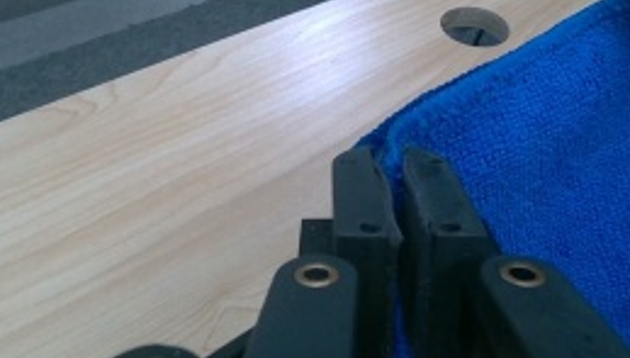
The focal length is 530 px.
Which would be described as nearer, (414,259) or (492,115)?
(414,259)

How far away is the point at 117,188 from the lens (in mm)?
276

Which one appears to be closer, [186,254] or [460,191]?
[460,191]

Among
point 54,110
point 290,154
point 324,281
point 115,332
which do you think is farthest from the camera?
point 54,110

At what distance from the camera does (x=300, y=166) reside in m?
0.286

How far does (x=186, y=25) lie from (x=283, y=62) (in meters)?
1.098

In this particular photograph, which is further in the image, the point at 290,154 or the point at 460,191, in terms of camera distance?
the point at 290,154

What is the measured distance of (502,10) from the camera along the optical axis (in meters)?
0.384

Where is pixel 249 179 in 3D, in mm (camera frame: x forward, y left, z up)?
(281, 34, 0)

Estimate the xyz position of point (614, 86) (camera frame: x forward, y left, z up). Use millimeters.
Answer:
(131, -77, 24)

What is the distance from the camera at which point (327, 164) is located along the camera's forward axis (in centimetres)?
28.7

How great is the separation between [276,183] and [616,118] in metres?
0.177

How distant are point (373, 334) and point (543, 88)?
77mm

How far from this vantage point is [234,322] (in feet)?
0.754

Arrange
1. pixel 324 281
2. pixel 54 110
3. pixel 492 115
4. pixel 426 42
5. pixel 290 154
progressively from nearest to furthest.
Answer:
pixel 324 281 < pixel 492 115 < pixel 290 154 < pixel 54 110 < pixel 426 42

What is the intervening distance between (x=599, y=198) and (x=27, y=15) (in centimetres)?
153.8

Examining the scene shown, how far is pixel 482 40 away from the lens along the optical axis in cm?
36.1

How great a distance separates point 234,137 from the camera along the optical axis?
29.9cm

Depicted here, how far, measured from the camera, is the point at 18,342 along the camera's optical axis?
0.224 meters

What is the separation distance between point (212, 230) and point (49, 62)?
1.180m

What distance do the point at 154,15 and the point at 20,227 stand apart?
1.229 metres

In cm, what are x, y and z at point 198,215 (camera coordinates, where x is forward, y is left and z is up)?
(26.5, 5.8, -1.8)

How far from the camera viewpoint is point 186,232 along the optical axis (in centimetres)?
25.9
